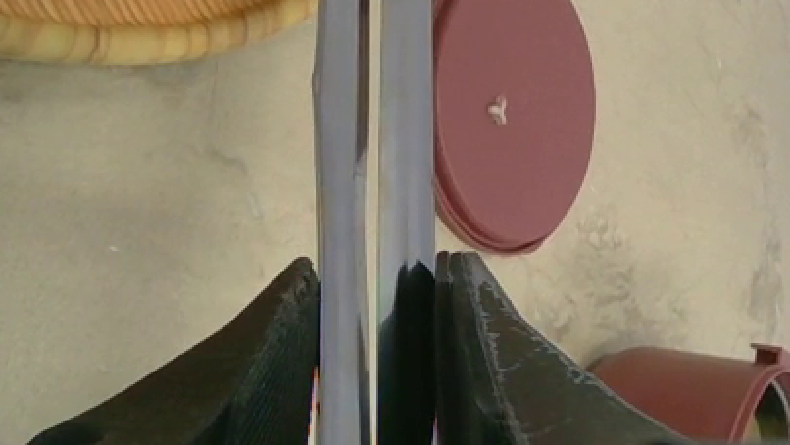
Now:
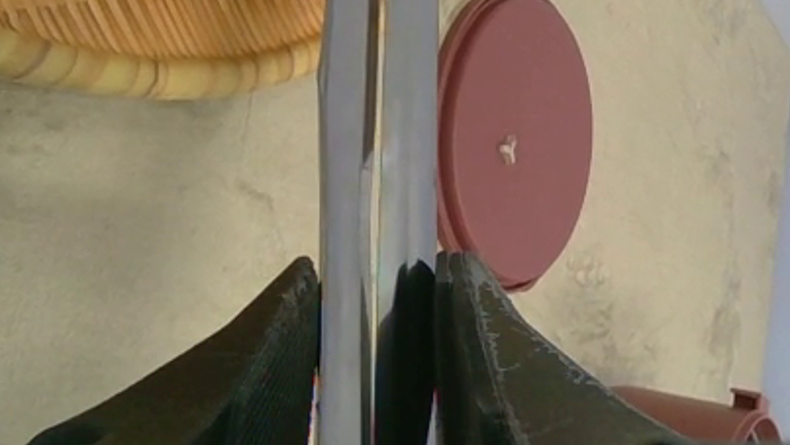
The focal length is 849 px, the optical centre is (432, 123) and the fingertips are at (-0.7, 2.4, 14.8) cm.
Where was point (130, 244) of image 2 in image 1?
[97, 209]
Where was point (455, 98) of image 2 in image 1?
[437, 63]
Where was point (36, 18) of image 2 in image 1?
out of view
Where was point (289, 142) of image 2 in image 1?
[257, 109]
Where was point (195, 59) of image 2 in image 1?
[141, 26]
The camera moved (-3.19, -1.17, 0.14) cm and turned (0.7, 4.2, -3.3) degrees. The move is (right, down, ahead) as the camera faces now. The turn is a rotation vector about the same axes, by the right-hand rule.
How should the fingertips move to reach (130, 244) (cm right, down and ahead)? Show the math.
In image 1: (97, 209)
Lens distortion: small
Without the rotation = (97, 209) rotated by (-0.7, -4.2, 3.3) degrees = (17, 201)
Shift in x = 17 - 130 = -113 px
Pixels from centre = 17 - 432 = -415 px
Depth = (focal length * move right - pixels from centre * move ahead) / shift = (849 * (-3.19) - (-415) * 0.14) / (-113) = (-2708.31 - (-58.1)) / (-113) = -2650.21 / (-113) = 23.5 cm
Right of the camera = (x - centre x) * depth / focal length = (130 - 432) * 23.5 / 849 = -8.4 cm
Down from the camera = (y - centre y) * depth / focal length = (244 - 123) * 23.5 / 849 = 3.3 cm
Offset = (right, down, depth) - fingertips = (-8.4, 3.3, 23.5) - (-0.7, 2.4, 14.8) = (-7.7, 0.9, 8.7) cm
Would the fingertips close on that exact spot? no
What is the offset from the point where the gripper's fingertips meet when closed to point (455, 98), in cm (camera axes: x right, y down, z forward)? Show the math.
In image 1: (437, 63)
Lens distortion: small
Without the rotation = (437, 63) rotated by (-0.7, -4.2, 3.3) degrees = (378, 72)
Shift in x = 378 - 455 = -77 px
Pixels from centre = 378 - 432 = -54 px
Depth = (focal length * move right - pixels from centre * move ahead) / shift = (849 * (-3.19) - (-54) * 0.14) / (-77) = (-2708.31 - (-7.56)) / (-77) = -2700.75 / (-77) = 35.1 cm
Right of the camera = (x - centre x) * depth / focal length = (455 - 432) * 35.1 / 849 = 1.0 cm
Down from the camera = (y - centre y) * depth / focal length = (98 - 123) * 35.1 / 849 = -1.0 cm
Offset = (right, down, depth) - fingertips = (1.0, -1.0, 35.1) - (-0.7, 2.4, 14.8) = (1.7, -3.4, 20.3) cm
Would the fingertips close on that exact spot? no
